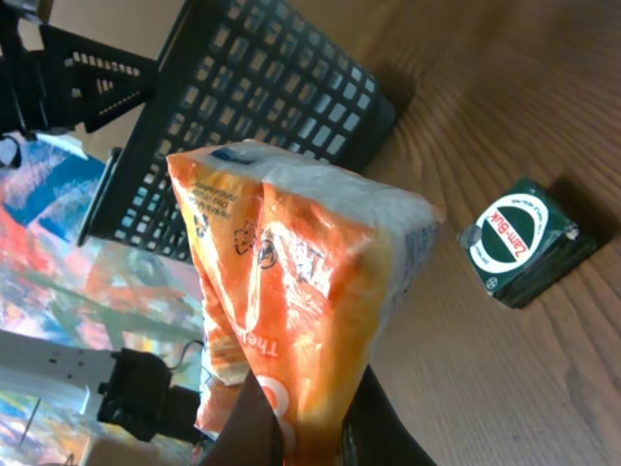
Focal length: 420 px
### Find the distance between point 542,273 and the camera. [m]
Approx. 0.251 meters.

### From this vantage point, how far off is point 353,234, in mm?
Approx. 66 millimeters.

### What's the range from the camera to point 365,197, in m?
Approx. 0.081 meters.

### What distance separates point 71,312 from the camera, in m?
Approx. 1.199 meters.

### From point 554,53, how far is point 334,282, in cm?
Approx. 37.4 centimeters.

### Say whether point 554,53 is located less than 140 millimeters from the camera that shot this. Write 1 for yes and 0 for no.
0

